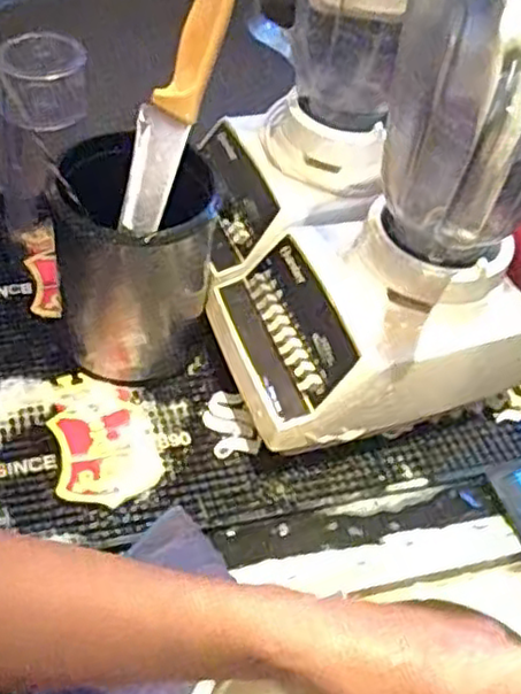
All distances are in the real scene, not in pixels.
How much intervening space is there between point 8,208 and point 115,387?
251mm

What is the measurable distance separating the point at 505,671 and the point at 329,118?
469 mm

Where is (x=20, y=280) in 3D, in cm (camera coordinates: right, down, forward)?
(-23.2, -6.4, 70.7)

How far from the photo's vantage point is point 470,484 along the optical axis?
24.95 inches

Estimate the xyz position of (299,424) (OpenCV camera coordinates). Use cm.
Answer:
(2.7, 5.6, 56.8)

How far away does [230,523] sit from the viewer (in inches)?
22.67

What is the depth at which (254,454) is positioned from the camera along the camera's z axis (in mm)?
613

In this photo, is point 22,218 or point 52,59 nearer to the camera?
point 52,59

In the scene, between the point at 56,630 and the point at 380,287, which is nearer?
the point at 56,630

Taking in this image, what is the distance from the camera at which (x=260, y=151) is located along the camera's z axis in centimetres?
68.8

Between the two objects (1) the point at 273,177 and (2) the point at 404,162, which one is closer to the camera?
(2) the point at 404,162

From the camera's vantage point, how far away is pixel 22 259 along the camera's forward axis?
71.5 cm

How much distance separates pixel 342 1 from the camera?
56.4cm

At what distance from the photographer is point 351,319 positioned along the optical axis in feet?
1.916

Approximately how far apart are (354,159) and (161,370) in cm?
24.0

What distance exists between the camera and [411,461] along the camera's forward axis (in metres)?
0.634

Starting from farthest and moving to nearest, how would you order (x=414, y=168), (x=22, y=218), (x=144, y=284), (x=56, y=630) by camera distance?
(x=22, y=218) → (x=144, y=284) → (x=414, y=168) → (x=56, y=630)

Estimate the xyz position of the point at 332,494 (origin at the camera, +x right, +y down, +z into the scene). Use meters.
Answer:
(0.054, 0.113, 0.605)

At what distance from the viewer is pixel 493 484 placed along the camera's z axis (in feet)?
2.086

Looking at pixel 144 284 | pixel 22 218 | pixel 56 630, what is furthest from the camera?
pixel 22 218

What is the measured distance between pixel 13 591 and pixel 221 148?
0.496m

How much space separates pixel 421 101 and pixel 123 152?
236 millimetres
